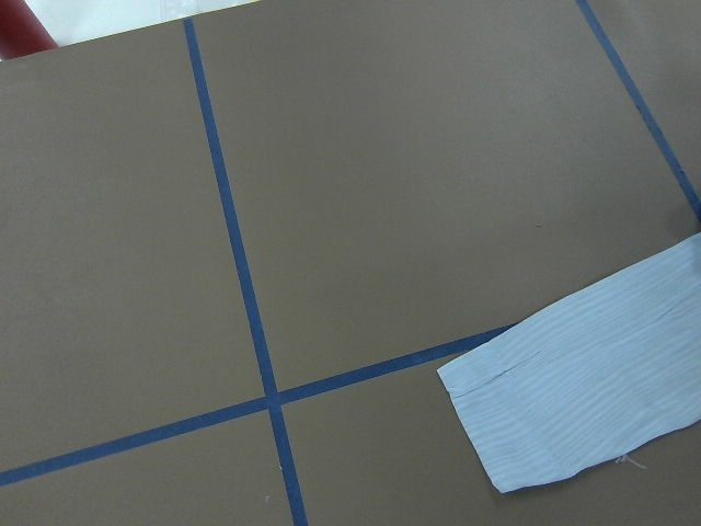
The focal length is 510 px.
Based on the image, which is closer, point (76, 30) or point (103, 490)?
point (103, 490)

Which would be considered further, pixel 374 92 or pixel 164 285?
pixel 374 92

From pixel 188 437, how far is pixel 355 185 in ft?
0.83

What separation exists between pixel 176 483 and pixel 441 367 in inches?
8.72

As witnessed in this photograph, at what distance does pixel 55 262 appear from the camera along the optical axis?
17.47 inches

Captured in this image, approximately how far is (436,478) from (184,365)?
216 millimetres

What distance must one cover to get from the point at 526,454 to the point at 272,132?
1.161 feet

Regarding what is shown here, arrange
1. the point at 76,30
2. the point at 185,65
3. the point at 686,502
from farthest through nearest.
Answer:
1. the point at 76,30
2. the point at 185,65
3. the point at 686,502

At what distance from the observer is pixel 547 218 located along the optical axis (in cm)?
45.0

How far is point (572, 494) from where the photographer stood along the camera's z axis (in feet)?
1.24

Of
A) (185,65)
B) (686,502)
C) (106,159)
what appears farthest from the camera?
(185,65)

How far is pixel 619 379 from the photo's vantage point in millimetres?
402

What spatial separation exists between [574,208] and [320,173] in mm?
230

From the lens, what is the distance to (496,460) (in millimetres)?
384

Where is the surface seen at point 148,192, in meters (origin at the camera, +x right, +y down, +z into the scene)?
(-0.185, -0.067, 0.465)

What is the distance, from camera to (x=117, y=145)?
0.48m

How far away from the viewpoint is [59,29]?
63.9cm

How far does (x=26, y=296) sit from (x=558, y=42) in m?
0.55

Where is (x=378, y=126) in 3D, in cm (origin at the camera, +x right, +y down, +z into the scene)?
(2.6, -13.2, 48.4)

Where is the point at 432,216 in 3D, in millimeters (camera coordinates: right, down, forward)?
(72, -44, 453)

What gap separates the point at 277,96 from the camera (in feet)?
1.63

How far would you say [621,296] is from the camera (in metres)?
0.42
